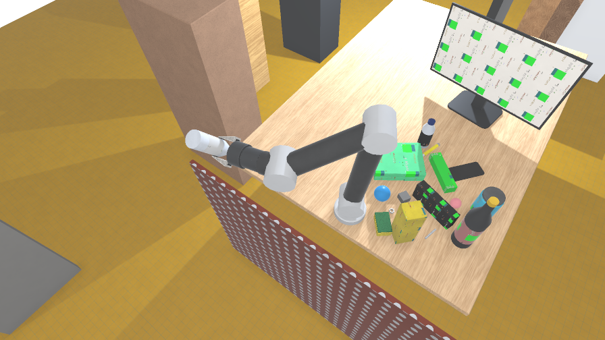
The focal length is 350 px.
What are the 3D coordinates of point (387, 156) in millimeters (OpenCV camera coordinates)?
(367, -60, 1501)

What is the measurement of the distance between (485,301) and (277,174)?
162.4 centimetres

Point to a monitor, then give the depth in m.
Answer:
(503, 70), 1.480 m

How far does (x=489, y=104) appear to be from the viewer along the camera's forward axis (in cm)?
171.0

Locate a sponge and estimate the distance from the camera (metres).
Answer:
[383,224], 1.336 metres

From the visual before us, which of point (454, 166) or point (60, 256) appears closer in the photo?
point (454, 166)

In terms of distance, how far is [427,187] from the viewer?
136.2 centimetres

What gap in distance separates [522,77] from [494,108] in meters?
0.273

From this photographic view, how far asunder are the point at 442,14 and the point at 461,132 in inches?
38.41

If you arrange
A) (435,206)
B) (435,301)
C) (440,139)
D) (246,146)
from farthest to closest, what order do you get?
(435,301) > (440,139) > (435,206) > (246,146)

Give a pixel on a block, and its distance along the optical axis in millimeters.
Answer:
(404, 197), 1411 millimeters

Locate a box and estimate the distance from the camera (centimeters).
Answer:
(402,164), 147.4 centimeters

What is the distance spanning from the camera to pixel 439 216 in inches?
53.25

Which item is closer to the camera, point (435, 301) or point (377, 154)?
point (377, 154)

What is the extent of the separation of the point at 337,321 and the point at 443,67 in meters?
1.378

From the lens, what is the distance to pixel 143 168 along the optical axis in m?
2.537

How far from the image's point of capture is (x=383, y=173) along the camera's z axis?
57.19 inches

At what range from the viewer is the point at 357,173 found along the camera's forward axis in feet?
3.719

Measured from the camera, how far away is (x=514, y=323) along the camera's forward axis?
1869 millimetres

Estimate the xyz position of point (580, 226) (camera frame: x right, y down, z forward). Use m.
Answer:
(1.740, 0.353, 2.170)

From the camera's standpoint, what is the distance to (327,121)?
1.696 meters
